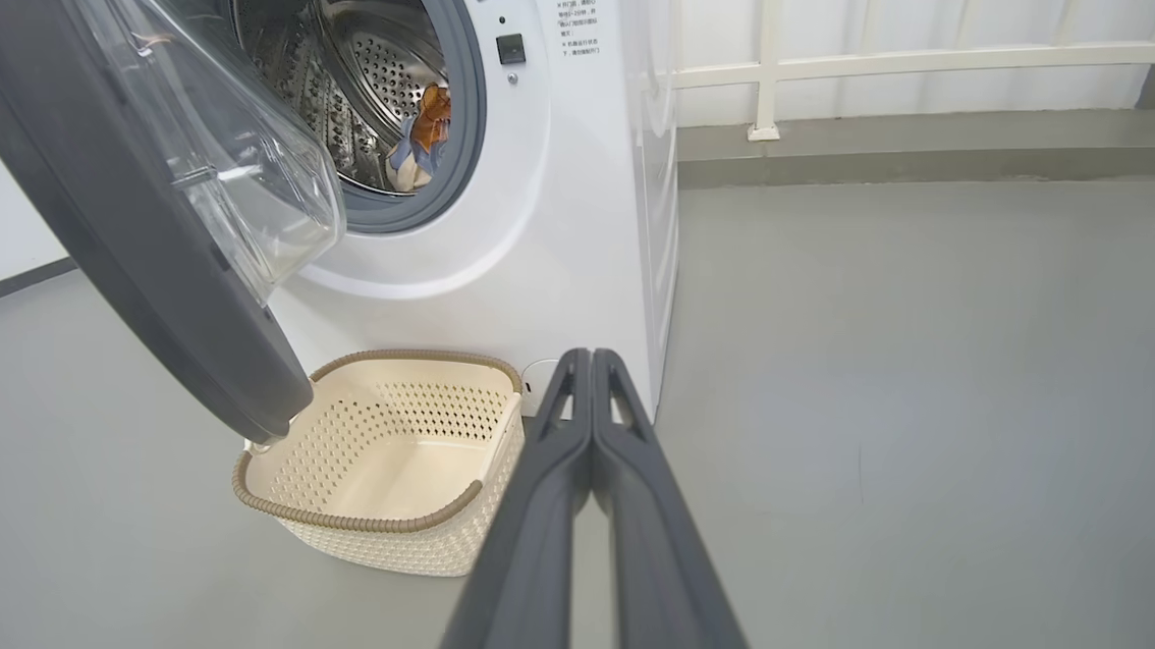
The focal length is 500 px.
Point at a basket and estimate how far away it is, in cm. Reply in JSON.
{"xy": [383, 467], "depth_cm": 63.4}
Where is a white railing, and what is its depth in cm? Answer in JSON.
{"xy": [942, 58], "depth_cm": 101.3}
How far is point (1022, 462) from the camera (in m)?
0.52
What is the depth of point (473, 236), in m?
0.51
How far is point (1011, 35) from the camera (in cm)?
98.7
